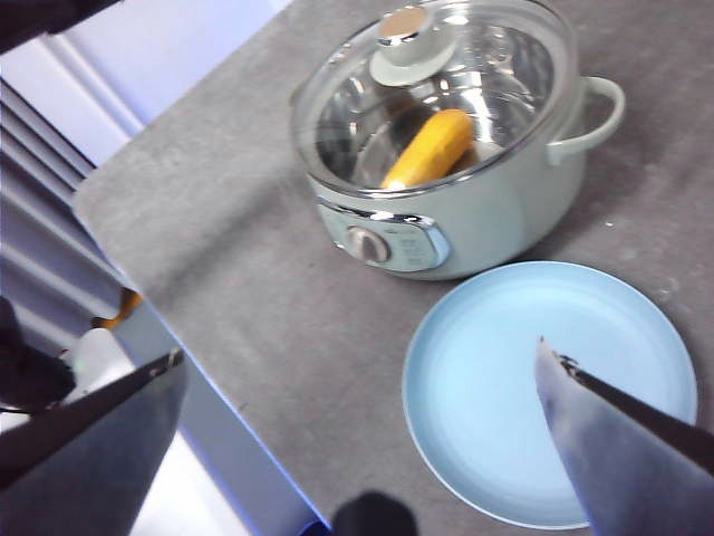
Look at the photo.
If one sentence says the plate located at <472, 407> is not left of centre and another says the plate located at <472, 407> is not right of centre, which sentence is correct, the second or the first?
a) the first b) the second
a
Suppose a sheet of paper hides the photo's right half. Would most of the plate located at <472, 407> be hidden?
a) yes b) no
a
